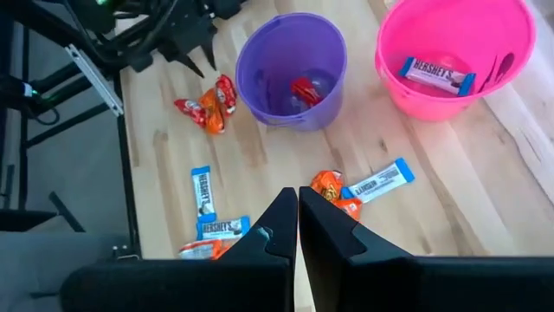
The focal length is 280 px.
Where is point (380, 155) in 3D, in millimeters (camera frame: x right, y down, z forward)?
(151, 2, 403)

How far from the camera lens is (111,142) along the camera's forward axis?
1.790 m

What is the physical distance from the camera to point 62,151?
1.936 meters

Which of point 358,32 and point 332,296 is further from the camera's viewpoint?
point 358,32

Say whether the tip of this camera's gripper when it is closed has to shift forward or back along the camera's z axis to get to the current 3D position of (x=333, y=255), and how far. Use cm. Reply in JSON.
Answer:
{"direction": "back", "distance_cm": 4.3}

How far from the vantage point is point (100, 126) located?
1.860 metres

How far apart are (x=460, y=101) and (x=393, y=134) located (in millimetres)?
127

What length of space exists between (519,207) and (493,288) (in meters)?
0.406

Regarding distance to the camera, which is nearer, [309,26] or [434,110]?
[434,110]

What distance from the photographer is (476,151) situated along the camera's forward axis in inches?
14.34

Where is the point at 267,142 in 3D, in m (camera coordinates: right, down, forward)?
(-0.012, -0.019, 0.466)

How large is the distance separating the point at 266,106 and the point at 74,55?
1.341 feet

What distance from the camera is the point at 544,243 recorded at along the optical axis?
0.321m

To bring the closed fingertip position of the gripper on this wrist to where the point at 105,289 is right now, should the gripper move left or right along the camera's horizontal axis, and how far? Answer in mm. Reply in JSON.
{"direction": "left", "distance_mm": 31}

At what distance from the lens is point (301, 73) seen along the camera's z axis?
0.459m

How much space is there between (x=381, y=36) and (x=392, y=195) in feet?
0.675

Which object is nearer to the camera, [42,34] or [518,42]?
[518,42]

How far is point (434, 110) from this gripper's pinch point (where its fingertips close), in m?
0.291

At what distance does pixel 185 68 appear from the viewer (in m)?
0.563

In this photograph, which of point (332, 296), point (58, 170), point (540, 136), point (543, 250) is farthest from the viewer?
point (58, 170)

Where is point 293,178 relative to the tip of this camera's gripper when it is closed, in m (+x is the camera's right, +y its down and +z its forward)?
(0.019, 0.020, 0.329)

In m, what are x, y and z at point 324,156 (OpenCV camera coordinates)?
(0.075, 0.003, 0.430)

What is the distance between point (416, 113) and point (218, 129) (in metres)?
0.310

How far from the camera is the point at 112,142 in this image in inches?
70.30

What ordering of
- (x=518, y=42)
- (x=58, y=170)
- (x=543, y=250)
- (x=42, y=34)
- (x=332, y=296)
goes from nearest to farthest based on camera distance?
(x=332, y=296) → (x=518, y=42) → (x=543, y=250) → (x=42, y=34) → (x=58, y=170)

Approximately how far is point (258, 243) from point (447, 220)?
0.376 m

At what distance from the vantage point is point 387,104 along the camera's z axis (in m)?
0.416
